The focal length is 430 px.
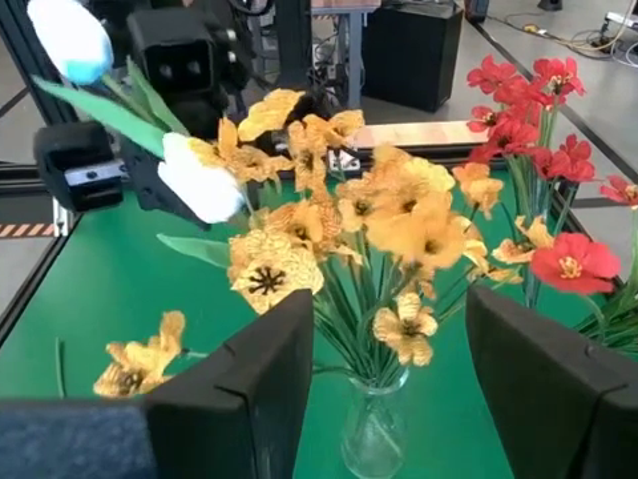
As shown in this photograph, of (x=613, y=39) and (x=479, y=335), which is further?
(x=613, y=39)

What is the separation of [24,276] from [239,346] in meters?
0.656

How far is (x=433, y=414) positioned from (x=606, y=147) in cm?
250.6

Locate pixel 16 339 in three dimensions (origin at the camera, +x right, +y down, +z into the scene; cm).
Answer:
(-35.3, 11.7, 52.0)

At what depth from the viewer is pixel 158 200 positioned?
0.299 meters

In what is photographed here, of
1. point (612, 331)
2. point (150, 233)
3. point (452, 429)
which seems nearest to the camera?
point (612, 331)

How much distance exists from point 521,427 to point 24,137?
130.43 inches

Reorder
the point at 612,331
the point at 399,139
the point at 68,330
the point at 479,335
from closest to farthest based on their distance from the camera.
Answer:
the point at 479,335
the point at 612,331
the point at 68,330
the point at 399,139

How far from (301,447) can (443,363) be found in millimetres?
172

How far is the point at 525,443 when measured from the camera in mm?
75

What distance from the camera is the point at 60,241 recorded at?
649 mm

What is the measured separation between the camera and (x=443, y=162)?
725mm

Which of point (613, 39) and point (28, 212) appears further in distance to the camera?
point (613, 39)

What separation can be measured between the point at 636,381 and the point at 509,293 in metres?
0.508

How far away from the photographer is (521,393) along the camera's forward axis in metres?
0.075

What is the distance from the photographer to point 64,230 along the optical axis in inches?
26.13

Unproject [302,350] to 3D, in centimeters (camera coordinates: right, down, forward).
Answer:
(-0.3, 2.3, 8.9)

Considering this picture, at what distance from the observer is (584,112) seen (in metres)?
2.623

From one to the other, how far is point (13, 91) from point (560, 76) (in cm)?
393.6

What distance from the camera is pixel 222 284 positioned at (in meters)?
0.567

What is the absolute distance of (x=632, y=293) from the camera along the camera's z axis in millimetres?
235

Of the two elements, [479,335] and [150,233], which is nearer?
[479,335]

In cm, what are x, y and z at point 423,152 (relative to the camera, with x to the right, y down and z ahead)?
(18.5, -15.4, 74.6)
